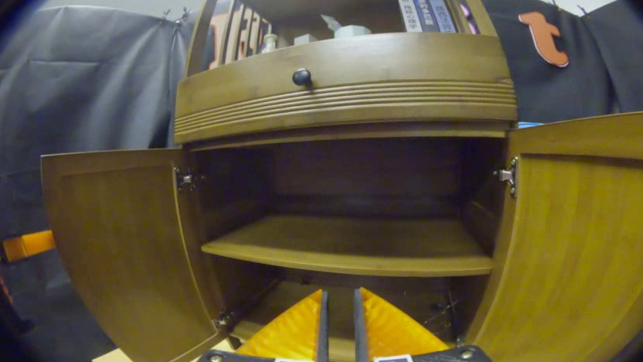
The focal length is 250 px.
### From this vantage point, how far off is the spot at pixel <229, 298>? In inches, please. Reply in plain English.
Relative to the camera, the spot at pixel <229, 298> sits at a depth of 19.9 inches.

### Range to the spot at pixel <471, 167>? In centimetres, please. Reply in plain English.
Measured from the camera, the spot at pixel <471, 167> is 44.8 centimetres away.

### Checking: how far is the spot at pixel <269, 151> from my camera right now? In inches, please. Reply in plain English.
From where the picture was taken, the spot at pixel <269, 151> is about 28.7 inches away.

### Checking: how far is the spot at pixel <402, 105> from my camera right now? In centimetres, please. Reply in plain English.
From where the picture was taken, the spot at pixel <402, 105> is about 26.7 centimetres away.

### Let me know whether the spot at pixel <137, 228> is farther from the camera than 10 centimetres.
Yes

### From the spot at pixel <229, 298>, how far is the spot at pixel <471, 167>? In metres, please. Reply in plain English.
The real-world distance between the spot at pixel <229, 298> and the spot at pixel <471, 167> is approximately 0.638 metres.

